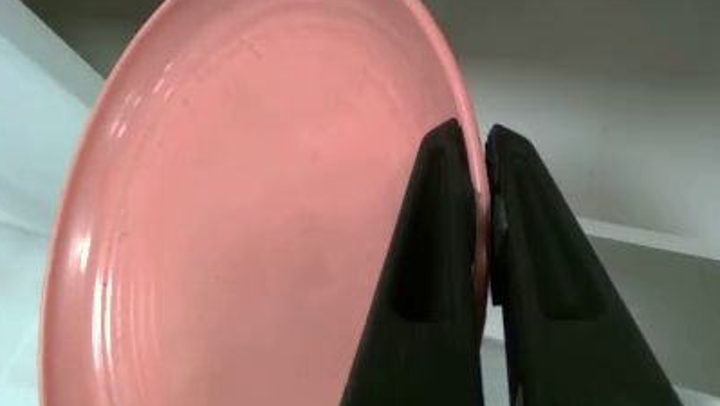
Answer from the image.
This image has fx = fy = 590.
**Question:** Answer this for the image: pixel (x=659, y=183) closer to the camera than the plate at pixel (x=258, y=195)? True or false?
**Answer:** False.

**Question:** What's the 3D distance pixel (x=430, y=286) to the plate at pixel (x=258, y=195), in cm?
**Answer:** roughly 9cm

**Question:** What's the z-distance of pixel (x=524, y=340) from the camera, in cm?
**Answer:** Estimated at 8cm.

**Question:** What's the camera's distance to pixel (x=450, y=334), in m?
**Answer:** Somewhere near 0.08m.

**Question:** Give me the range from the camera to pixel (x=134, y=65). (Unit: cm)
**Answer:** It's about 19cm away.

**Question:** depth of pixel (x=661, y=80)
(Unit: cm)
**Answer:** 26cm, roughly.

